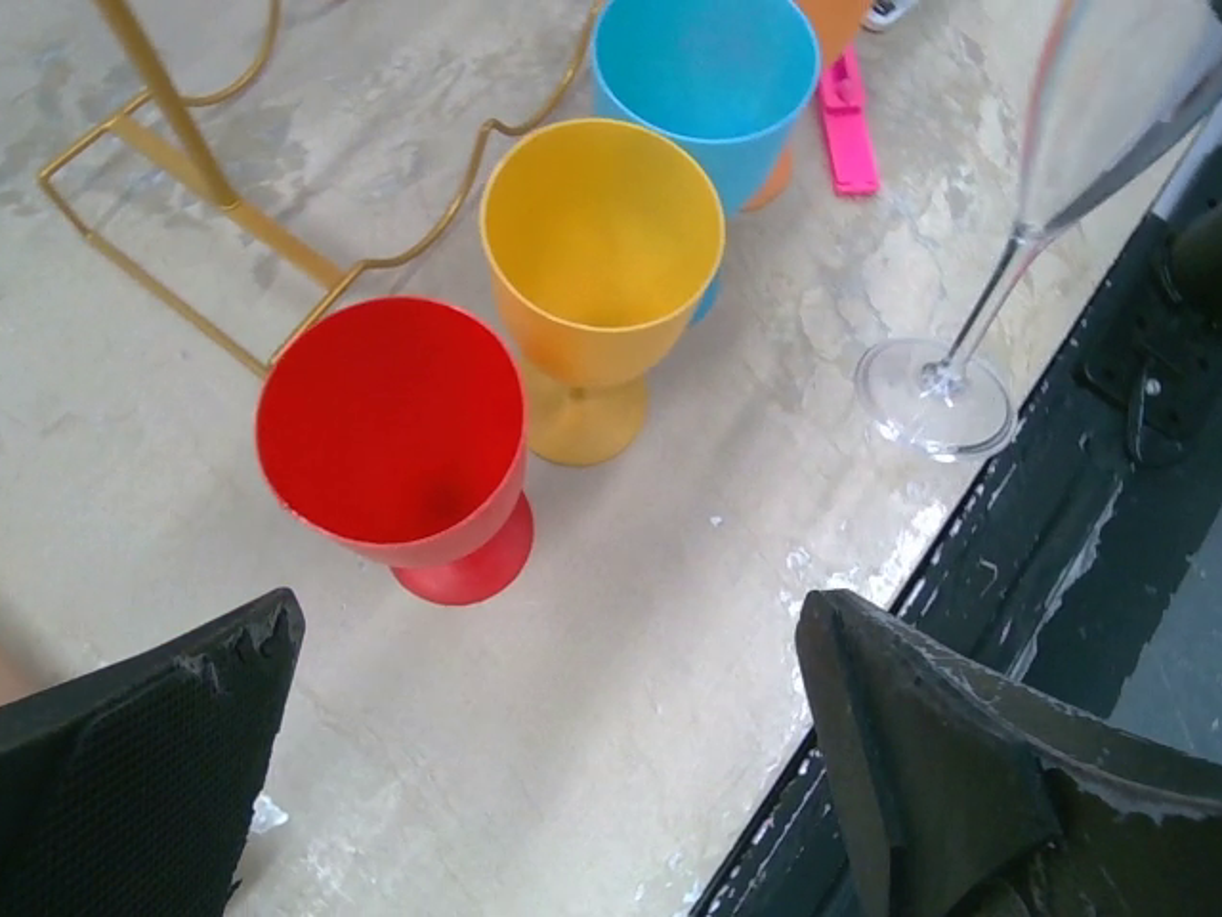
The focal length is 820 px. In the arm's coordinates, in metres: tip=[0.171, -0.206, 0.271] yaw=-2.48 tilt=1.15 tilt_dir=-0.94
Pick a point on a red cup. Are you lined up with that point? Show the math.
Red cup: pixel (392, 428)
Where the gripper would land, going straight down: (555, 686)
Gap right in the picture ≈ -0.065 m
Gap up in the picture ≈ 0.089 m
Picture right, in the arm's axes = (cos(yaw), sin(yaw)) = (cos(-2.48), sin(-2.48)) = (-0.789, -0.614)
Picture up, in the arm's axes = (-sin(yaw), cos(yaw)) = (0.614, -0.789)
Move = gap right × picture right + gap up × picture up = -0.065 × (-0.789, -0.614) + 0.089 × (0.614, -0.789) = (0.106, -0.030) m
New position = tip + move = (0.171, -0.206) + (0.106, -0.030) = (0.277, -0.236) m
Length of the move = √(0.106² + (-0.030)²) = 0.110 m
Lined up (within 0.02 m)? 0.110 ≥ 0.02, so no
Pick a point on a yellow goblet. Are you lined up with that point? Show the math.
Yellow goblet: pixel (600, 205)
Where the gripper would land, going straight down: (555, 686)
Gap right in the picture ≈ 0.013 m
Gap up in the picture ≈ 0.176 m
Picture right, in the arm's axes = (cos(yaw), sin(yaw)) = (cos(-2.48), sin(-2.48)) = (-0.789, -0.614)
Picture up, in the arm's axes = (-sin(yaw), cos(yaw)) = (0.614, -0.789)
Move = gap right × picture right + gap up × picture up = 0.013 × (-0.789, -0.614) + 0.176 × (0.614, -0.789) = (0.098, -0.147) m
New position = tip + move = (0.171, -0.206) + (0.098, -0.147) = (0.269, -0.353) m
Length of the move = √(0.098² + (-0.147)²) = 0.177 m
Lined up (within 0.02 m)? 0.177 ≥ 0.02, so no
